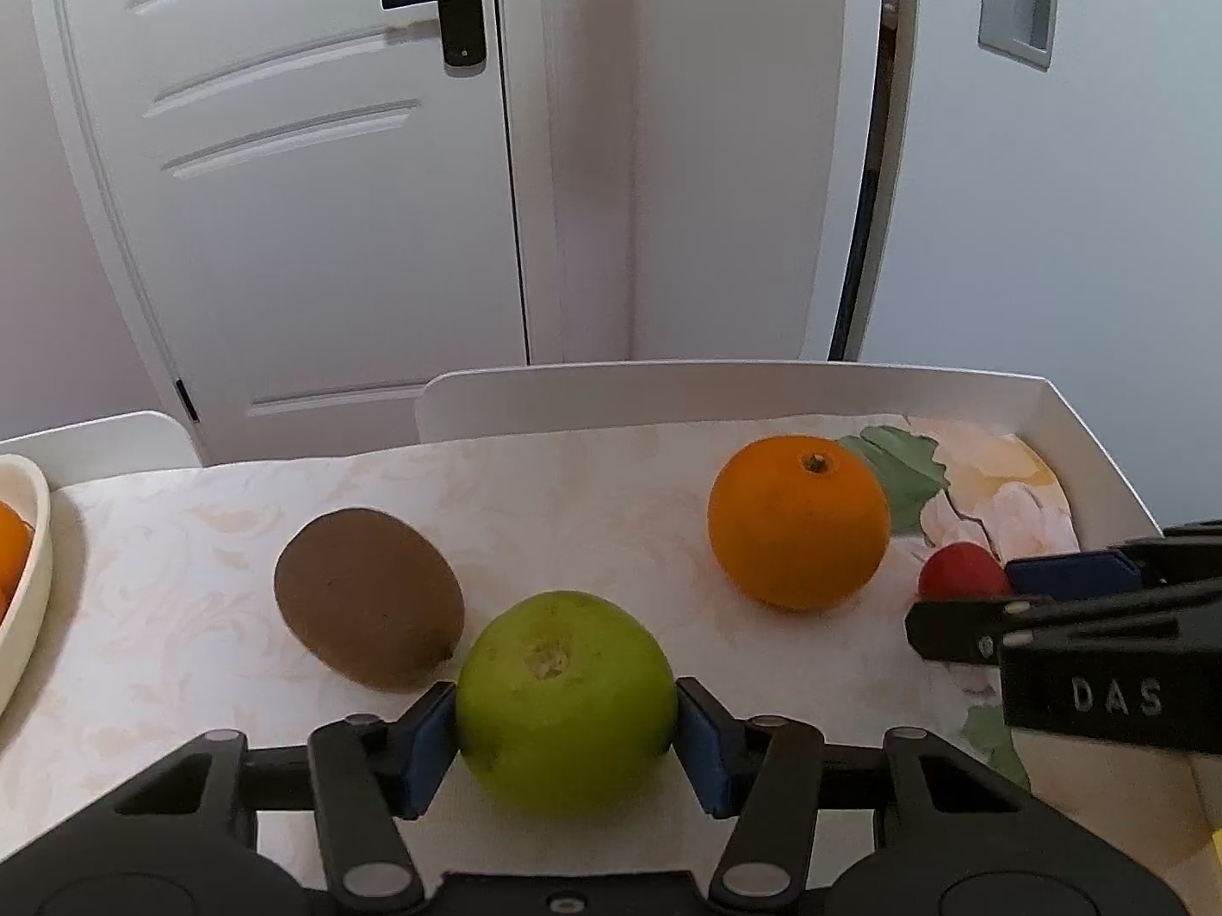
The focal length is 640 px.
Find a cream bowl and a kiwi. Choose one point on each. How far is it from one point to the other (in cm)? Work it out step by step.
Cream bowl: at (18, 642), depth ≈ 16.8 cm
Kiwi: at (367, 599), depth ≈ 16.9 cm
Offset across the image ≈ 14.7 cm
Depth offset = 16.9 − 16.8 = 0.1 cm
Distance = √(offset across the image² + depth offset²) = √(14.7² + 0.1²) = 14.7 cm
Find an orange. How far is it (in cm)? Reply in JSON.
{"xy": [798, 522], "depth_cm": 17.4}
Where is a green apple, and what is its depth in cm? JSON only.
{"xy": [566, 702], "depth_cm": 12.4}
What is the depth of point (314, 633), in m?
0.170
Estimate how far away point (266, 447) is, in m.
1.340
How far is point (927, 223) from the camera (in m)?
0.246
